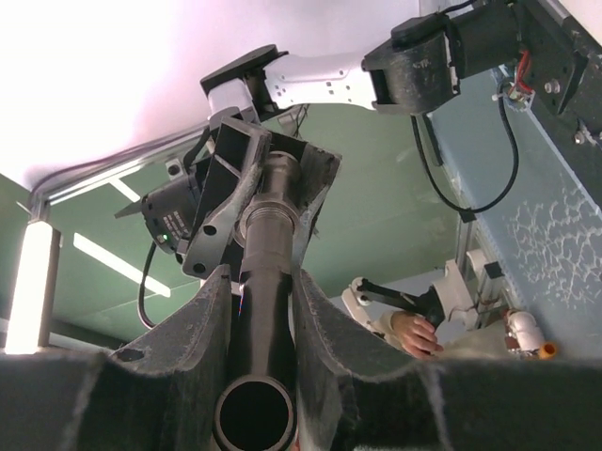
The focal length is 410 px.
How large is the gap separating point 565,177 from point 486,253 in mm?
428

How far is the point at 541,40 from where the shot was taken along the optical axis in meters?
0.386

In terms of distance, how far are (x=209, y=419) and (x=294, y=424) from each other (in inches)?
1.08

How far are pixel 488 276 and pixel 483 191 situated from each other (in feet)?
0.538

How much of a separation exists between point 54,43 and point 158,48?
6.62 inches

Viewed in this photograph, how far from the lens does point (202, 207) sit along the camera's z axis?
24.1 cm

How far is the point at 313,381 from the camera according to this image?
0.081 metres

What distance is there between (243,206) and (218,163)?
39mm

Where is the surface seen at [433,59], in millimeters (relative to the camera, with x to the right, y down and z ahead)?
(124, -158, 395)

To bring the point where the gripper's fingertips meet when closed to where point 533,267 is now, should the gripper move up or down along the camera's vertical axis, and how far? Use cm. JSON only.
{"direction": "down", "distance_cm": 4.3}

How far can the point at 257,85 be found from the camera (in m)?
0.582

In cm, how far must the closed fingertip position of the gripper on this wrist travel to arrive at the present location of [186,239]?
18.3

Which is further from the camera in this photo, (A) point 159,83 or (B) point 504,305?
(B) point 504,305

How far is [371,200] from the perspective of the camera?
1706mm

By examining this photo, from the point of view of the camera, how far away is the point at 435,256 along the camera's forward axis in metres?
2.258

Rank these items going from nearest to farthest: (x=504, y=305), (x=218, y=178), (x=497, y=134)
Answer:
(x=218, y=178)
(x=497, y=134)
(x=504, y=305)

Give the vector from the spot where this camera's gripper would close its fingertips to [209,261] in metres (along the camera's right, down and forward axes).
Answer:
(-0.041, 0.005, 0.090)

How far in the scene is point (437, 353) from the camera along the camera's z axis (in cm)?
104.0

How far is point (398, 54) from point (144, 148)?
0.641m

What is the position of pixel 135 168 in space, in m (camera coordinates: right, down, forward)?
(-0.371, -0.128, 0.880)

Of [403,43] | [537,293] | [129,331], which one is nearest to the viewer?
[403,43]

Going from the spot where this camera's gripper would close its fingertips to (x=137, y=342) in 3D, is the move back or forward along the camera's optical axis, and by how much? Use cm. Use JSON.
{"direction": "back", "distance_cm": 7.0}

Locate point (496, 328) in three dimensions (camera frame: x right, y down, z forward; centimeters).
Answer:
(45.8, 24.4, 99.6)

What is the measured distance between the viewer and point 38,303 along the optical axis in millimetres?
743

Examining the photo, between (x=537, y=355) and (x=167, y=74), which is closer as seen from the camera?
(x=537, y=355)

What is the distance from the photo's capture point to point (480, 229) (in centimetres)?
81.7
